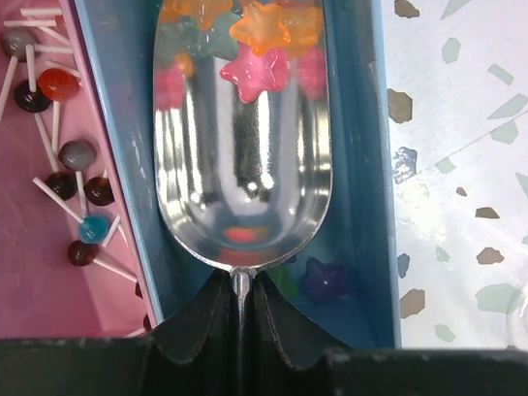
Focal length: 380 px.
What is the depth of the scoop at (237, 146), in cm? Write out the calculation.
True span ≈ 5.9 cm
Edges: (155, 148), (330, 145)
Span in pixels = √((330 - 155)² + (148 - 145)²) = 175 px
Depth = focal length · true span / span in pixels = 380 · 5.9 / 175 = 12.8 cm
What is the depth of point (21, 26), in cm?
16.6
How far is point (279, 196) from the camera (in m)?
0.130
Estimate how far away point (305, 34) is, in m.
0.128
